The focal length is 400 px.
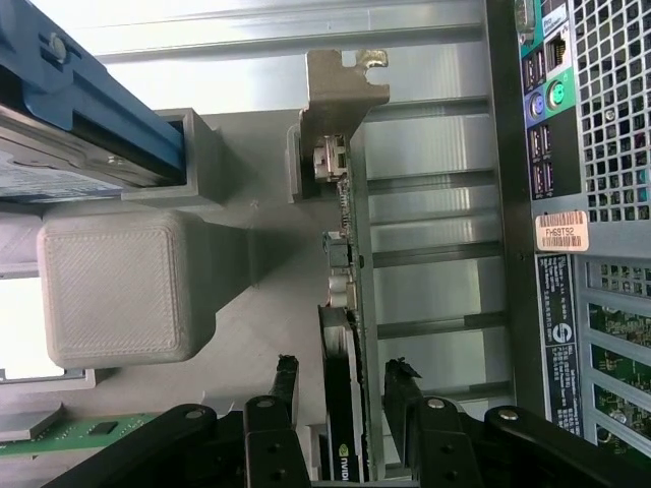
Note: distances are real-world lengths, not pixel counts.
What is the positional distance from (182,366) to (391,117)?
0.175 meters

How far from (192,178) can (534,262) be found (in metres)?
0.173

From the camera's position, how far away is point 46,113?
3.38 inches

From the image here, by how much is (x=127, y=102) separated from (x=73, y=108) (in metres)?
0.029

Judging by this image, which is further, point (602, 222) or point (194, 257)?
point (602, 222)

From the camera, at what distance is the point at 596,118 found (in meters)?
0.155

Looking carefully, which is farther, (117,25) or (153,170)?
(117,25)

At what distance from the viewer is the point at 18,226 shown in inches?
8.11

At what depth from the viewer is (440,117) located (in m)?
0.219

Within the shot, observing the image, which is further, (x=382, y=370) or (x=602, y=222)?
(x=382, y=370)

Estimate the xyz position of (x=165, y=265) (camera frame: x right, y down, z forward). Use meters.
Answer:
(-0.029, 0.003, 0.072)

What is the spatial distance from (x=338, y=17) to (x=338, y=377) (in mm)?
187

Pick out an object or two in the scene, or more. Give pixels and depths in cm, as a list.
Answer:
- gpu (346, 306): 14.5 cm

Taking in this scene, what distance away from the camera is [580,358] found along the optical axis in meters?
0.206

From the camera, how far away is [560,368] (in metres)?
0.207

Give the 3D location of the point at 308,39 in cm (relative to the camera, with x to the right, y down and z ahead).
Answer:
(-0.9, -11.4, 21.6)

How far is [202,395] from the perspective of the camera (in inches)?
8.41

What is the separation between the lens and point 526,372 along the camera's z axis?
209 millimetres
